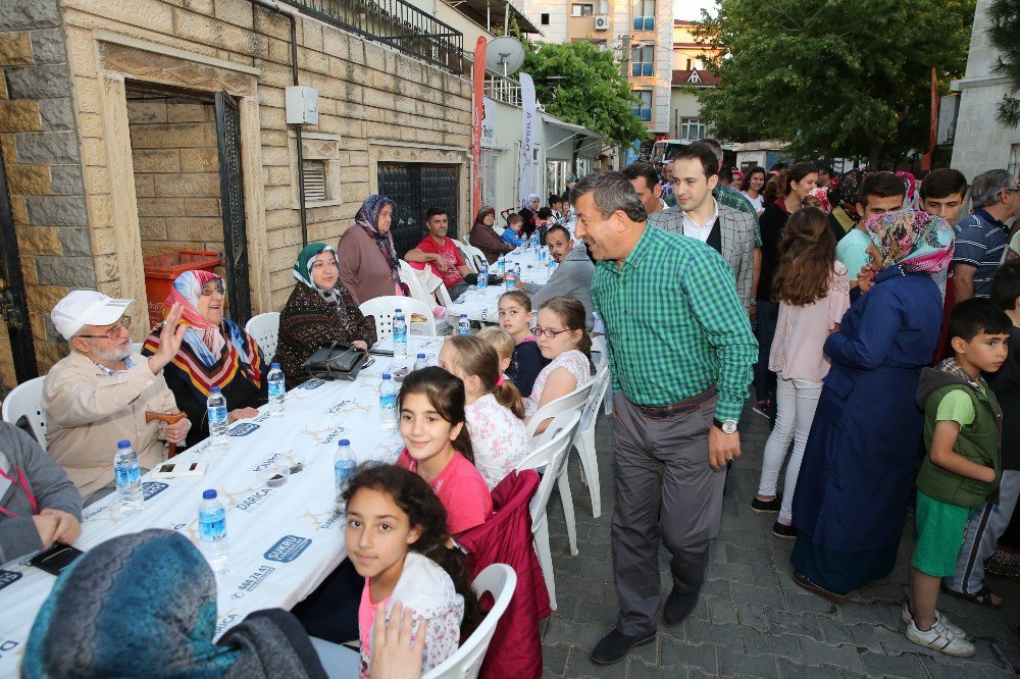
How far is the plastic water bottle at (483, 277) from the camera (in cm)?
683.6
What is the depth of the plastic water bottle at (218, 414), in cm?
287.5
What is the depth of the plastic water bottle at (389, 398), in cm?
328.5
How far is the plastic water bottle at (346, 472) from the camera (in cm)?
254.3
